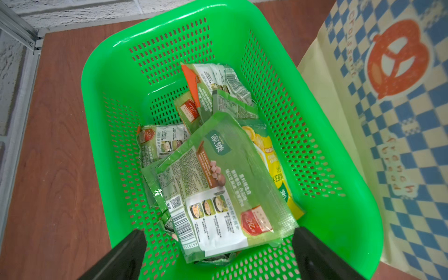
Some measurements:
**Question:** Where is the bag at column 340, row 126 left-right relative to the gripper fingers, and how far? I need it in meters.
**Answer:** Maybe 0.15 m right.

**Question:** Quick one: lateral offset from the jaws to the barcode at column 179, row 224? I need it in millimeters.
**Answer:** 51 mm left, roughly.

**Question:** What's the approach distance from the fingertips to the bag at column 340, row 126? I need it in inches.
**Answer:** Approximately 5 in.

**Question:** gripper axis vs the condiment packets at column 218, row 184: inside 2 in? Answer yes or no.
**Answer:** Yes

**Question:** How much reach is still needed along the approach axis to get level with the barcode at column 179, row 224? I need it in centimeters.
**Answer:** 7 cm from the fingertips.

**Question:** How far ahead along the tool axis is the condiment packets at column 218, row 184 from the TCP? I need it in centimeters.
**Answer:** The condiment packets at column 218, row 184: 8 cm.

